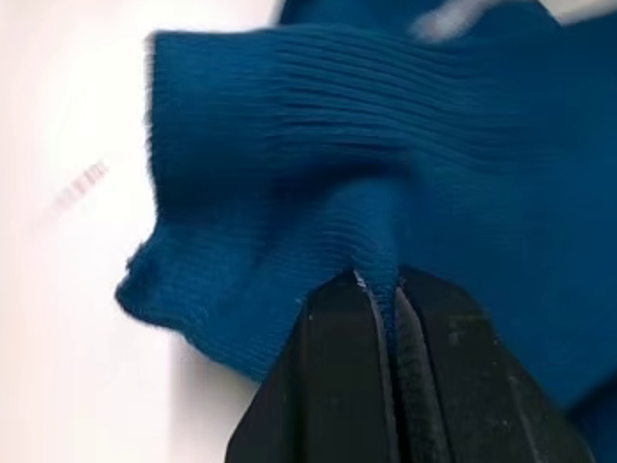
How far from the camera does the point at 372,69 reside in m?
0.124

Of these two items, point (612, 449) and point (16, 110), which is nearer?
point (612, 449)

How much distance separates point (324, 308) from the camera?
79mm

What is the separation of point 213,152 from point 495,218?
0.051 meters

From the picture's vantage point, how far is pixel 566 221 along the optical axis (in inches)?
4.97

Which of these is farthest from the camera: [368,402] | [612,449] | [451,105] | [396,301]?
[451,105]

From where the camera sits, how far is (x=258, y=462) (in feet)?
0.212

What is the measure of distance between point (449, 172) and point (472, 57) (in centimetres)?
3.9

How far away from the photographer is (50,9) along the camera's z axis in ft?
0.629

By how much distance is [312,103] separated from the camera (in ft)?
0.377

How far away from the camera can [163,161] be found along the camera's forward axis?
0.371 ft

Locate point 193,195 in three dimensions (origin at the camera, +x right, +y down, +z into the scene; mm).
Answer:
(-19, -6, 116)

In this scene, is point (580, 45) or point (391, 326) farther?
point (580, 45)

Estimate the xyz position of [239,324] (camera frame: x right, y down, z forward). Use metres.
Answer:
(-0.011, 0.015, 0.113)

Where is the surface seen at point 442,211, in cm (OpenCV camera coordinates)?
(2.3, -0.3, 11.9)

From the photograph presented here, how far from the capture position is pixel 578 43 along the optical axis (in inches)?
6.11

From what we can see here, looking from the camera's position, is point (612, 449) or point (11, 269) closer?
point (612, 449)

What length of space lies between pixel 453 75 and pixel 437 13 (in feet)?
0.118

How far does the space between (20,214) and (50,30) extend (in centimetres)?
6.0

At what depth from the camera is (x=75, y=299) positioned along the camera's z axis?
142 millimetres

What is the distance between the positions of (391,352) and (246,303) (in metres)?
0.039

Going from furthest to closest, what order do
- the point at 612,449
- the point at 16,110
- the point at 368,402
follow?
the point at 16,110, the point at 612,449, the point at 368,402
